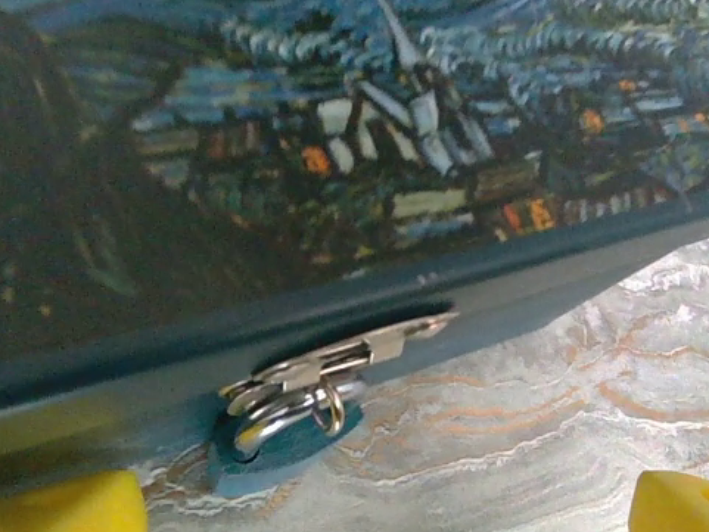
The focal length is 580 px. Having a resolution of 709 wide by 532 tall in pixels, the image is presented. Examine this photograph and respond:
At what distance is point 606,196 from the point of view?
0.065m

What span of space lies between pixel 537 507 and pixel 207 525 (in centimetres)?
7.1

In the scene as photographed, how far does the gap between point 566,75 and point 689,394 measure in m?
0.117

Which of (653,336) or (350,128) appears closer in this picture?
(350,128)

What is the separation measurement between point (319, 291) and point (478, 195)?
0.067 ft

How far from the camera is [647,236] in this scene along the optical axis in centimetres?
6.7

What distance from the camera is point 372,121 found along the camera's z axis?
2.43 inches

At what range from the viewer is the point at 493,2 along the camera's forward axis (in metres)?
0.074

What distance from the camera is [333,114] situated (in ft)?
0.201

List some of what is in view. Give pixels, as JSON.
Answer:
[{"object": "silver hasp", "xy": [379, 342]}, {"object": "small blue padlock", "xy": [283, 438]}]

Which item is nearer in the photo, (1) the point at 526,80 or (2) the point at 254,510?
(1) the point at 526,80

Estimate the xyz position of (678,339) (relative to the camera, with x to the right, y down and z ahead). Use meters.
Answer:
(0.091, 0.021, 0.157)

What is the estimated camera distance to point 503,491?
12.4cm

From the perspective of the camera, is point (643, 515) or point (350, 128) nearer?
point (350, 128)

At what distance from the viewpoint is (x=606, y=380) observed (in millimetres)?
144

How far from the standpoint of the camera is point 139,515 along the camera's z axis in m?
0.093

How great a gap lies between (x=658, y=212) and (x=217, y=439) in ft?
0.247

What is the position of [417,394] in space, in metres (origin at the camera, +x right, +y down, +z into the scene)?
(0.014, 0.029, 0.128)
